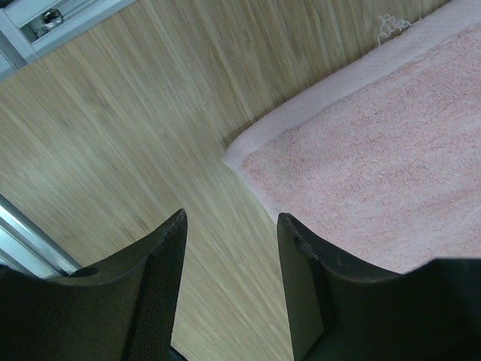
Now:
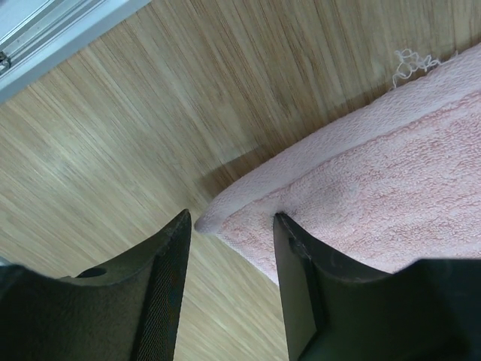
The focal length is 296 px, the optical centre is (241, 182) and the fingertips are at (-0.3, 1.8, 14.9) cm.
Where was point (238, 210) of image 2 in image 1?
[254, 149]
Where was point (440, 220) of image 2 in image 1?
[417, 162]
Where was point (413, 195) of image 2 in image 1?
[396, 138]
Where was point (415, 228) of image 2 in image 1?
[399, 170]
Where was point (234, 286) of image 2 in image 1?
[240, 239]
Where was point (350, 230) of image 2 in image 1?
[347, 174]
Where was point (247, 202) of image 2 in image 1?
[263, 142]
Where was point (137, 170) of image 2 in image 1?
[169, 111]
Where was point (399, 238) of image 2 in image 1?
[386, 181]
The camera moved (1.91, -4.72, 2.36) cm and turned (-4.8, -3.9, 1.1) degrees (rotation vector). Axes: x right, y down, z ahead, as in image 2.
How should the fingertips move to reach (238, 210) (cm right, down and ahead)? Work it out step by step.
Same point in image 1: (254, 149)
Lens distortion: small
Without the rotation = (254, 149) rotated by (4.8, 3.9, -1.1) degrees = (274, 123)
Disparity in y = 123 - 210 = -87 px
Pixels from centre = 123 - 182 = -59 px
Depth = (focal length · move down - pixels from centre · move ahead) / disparity = (296 · (-4.72) - (-59) · 2.36) / (-87) = (-1397.12 - (-139.24)) / (-87) = -1257.88 / (-87) = 14.5 cm
Right of the camera = (x - centre x) · depth / focal length = (238 - 241) · 14.5 / 296 = -0.1 cm
Down from the camera = (y - centre y) · depth / focal length = (210 - 182) · 14.5 / 296 = 1.4 cm
Offset = (right, down, depth) - fingertips = (-0.1, 1.4, 14.5) - (-0.3, 1.8, 14.9) = (0.2, -0.4, -0.4) cm
Between the fingers? yes
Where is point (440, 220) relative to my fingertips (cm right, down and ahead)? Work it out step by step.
Same point in image 1: (417, 162)
Lens distortion: small
Without the rotation = (417, 162) rotated by (4.8, 3.9, -1.1) degrees = (447, 132)
Disparity in y = 132 - 220 = -88 px
Pixels from centre = 132 - 182 = -50 px
Depth = (focal length · move down - pixels from centre · move ahead) / disparity = (296 · (-4.72) - (-50) · 2.36) / (-88) = (-1397.12 - (-118)) / (-88) = -1279.12 / (-88) = 14.5 cm
Right of the camera ≈ 9.9 cm
Down from the camera ≈ 1.9 cm
Offset = (right, down, depth) - fingertips = (9.9, 1.9, 14.5) - (-0.3, 1.8, 14.9) = (10.2, 0.1, -0.4) cm
Between the fingers? no
